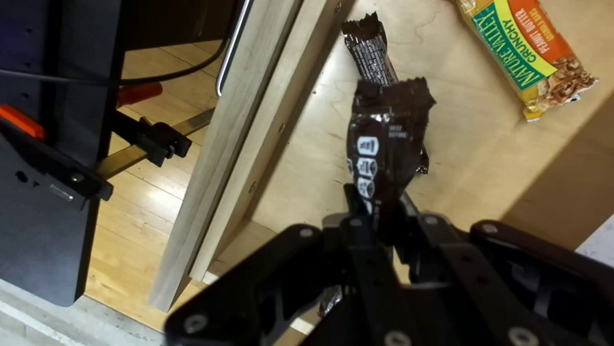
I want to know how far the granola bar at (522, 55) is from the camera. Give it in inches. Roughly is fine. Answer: 10 inches
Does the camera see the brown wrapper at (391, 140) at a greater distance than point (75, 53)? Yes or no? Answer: no
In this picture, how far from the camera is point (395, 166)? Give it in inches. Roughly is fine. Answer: 5 inches
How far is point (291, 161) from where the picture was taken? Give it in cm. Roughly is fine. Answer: 34 centimetres
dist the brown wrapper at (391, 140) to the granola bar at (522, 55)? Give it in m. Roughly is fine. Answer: 0.18 metres
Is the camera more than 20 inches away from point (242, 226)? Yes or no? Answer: no
